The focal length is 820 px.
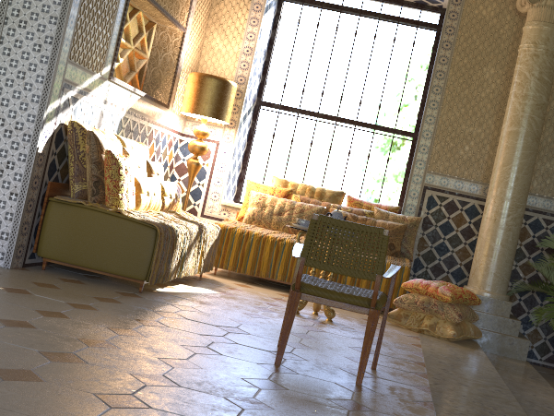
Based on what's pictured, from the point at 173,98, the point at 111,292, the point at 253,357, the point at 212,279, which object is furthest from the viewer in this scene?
the point at 173,98

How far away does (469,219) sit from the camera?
12.4 metres

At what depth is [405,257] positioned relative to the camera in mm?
12031

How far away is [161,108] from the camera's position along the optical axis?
11.8 metres

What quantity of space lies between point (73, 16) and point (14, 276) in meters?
2.66

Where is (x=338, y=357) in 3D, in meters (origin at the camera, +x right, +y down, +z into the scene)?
(0.55, 1.32, 7.20)

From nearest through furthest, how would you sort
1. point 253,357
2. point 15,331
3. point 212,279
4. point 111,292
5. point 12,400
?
1. point 12,400
2. point 15,331
3. point 253,357
4. point 111,292
5. point 212,279

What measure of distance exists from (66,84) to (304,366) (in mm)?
4066

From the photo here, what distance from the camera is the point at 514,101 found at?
11550mm

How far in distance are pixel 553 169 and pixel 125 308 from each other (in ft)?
24.8

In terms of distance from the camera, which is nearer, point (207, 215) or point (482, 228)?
point (482, 228)

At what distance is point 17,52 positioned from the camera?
8225 millimetres

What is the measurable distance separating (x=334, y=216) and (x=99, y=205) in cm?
267

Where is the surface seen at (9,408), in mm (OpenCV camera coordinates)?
(-1273, 954, 3983)

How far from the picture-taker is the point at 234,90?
12157mm

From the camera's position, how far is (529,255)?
1229 cm

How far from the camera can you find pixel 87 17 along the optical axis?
28.5 ft

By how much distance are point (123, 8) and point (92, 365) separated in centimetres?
558

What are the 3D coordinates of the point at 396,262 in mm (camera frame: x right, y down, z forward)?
(1686, 765, 11406)

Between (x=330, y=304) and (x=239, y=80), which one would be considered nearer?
(x=330, y=304)

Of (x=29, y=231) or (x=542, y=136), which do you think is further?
(x=542, y=136)

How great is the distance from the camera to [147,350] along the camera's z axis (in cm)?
586

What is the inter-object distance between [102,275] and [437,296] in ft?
13.3
